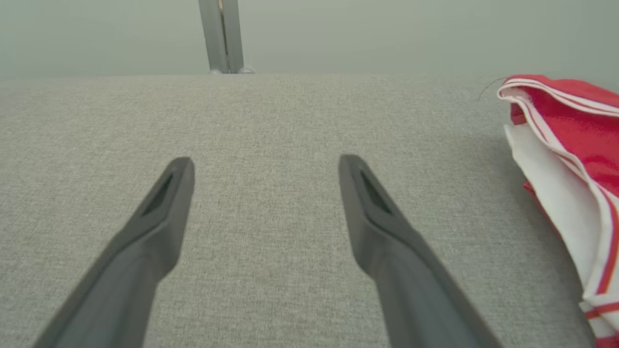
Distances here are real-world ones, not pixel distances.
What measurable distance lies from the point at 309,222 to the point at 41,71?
2.630 ft

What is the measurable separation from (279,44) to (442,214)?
55.1cm

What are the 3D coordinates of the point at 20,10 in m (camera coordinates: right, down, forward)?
(-0.582, -0.329, 0.629)

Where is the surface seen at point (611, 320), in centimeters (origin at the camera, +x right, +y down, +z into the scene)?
(13.2, 6.4, 18.3)

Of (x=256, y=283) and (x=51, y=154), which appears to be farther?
(x=51, y=154)

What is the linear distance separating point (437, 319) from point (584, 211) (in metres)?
0.187

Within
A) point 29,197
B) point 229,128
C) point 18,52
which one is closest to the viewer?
point 29,197

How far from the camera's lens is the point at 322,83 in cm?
41.0

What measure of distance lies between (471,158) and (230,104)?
0.710 ft

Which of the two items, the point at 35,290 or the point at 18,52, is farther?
the point at 18,52

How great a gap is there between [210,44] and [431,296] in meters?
0.719

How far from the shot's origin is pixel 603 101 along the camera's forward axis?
0.244m

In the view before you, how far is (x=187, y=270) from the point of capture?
8.28 inches

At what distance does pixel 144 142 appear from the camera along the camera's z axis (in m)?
0.300

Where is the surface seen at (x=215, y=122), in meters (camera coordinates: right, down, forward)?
(-0.085, -0.047, 0.326)

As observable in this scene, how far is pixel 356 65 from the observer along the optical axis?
2.383ft

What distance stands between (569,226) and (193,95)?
326 millimetres

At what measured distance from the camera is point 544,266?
0.742 ft

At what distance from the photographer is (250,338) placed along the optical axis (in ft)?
0.615

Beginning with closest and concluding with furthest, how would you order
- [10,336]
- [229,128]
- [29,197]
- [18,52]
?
[10,336] → [29,197] → [229,128] → [18,52]

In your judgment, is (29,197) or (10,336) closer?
(10,336)

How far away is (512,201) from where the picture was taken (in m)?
0.263

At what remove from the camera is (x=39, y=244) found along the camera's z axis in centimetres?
21.7
